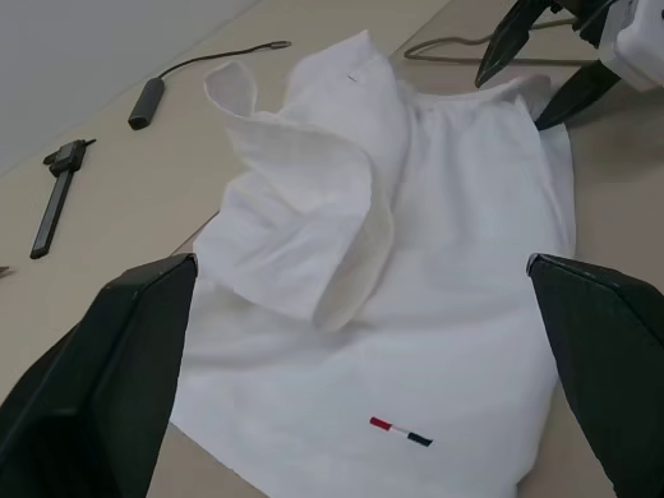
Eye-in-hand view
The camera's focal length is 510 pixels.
the spot at pixel x=581, y=235 depth from viewpoint ... 11 inches
dist the spot at pixel x=581, y=235 to the spot at pixel x=415, y=54 ... 13 inches
d_depth(the spot at pixel x=415, y=54, the spot at pixel x=247, y=189) ... 7 inches
distant one of the spot at pixel x=98, y=169, the spot at pixel x=635, y=78 ... the spot at pixel x=98, y=169
